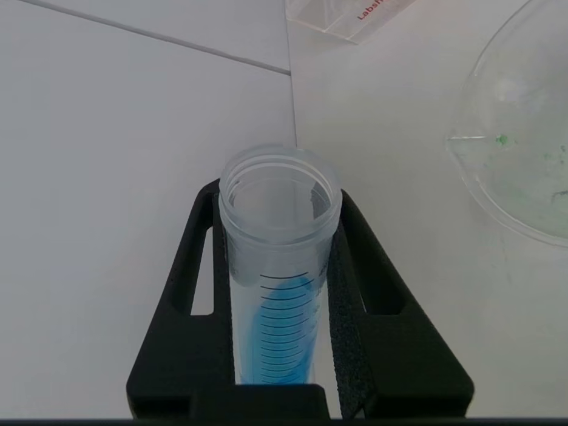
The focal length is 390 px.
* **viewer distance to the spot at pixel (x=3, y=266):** 24.8 centimetres
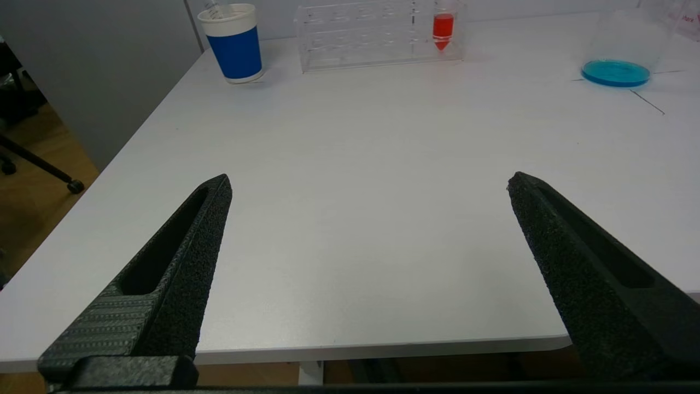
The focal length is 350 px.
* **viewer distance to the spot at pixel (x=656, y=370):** 6.2 centimetres
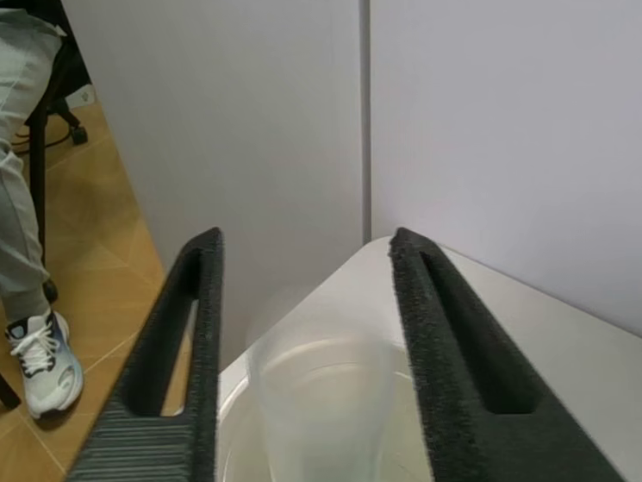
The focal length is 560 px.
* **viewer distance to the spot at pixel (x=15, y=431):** 110.0 centimetres
